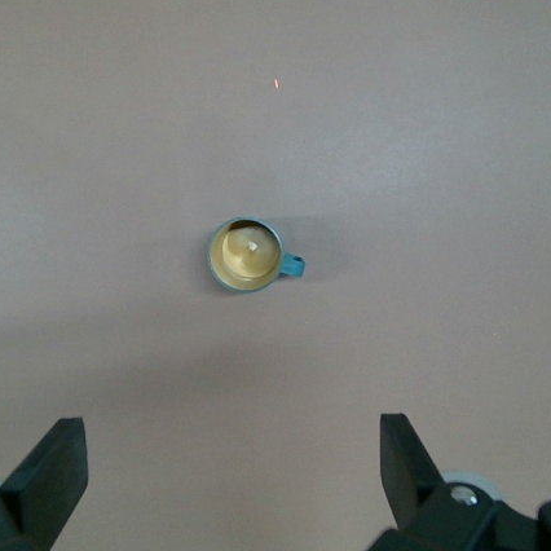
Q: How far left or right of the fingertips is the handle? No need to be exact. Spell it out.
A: right four centimetres
